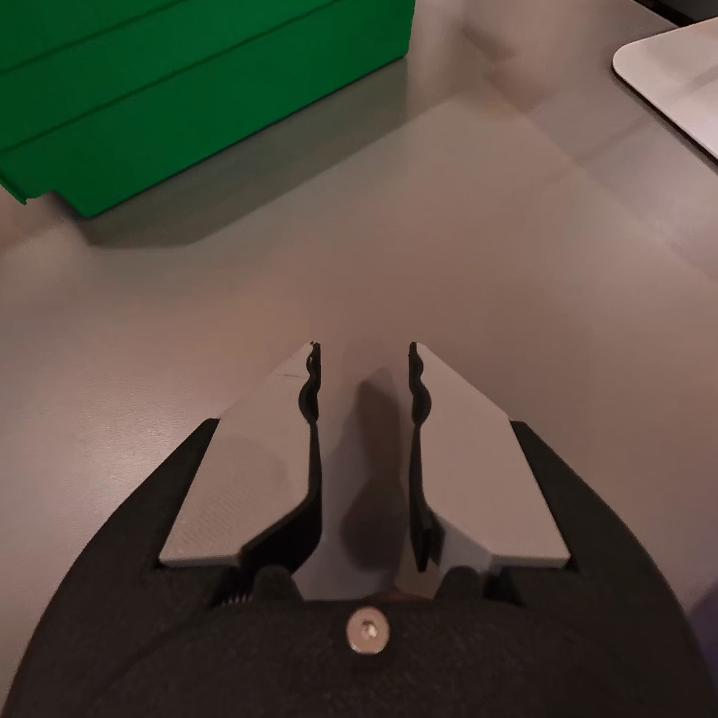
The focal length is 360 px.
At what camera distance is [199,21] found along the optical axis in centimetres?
20.0

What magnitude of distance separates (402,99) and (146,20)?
0.536 ft

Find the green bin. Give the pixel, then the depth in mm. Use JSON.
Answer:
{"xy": [167, 63], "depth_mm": 203}

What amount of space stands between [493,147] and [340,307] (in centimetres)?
15.7

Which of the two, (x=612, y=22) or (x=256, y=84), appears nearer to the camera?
(x=256, y=84)

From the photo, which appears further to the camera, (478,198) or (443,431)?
(478,198)

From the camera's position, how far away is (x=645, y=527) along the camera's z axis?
0.143 meters

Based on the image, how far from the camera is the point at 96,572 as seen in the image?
59 millimetres

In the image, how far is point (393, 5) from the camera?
262 mm

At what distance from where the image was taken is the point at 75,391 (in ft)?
0.608

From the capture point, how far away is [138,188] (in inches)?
9.48

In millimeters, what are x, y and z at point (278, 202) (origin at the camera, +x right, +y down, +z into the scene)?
(-50, -97, 237)

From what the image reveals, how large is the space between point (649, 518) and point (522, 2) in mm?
409

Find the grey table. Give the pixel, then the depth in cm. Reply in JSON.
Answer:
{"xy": [495, 275], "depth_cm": 20.3}

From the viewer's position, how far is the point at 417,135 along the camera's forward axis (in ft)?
0.845

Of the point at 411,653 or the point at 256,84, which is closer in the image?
the point at 411,653

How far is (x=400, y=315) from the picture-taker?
0.195m

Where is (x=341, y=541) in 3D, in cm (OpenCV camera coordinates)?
(-0.7, 7.7, 14.8)

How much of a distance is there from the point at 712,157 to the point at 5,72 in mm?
382
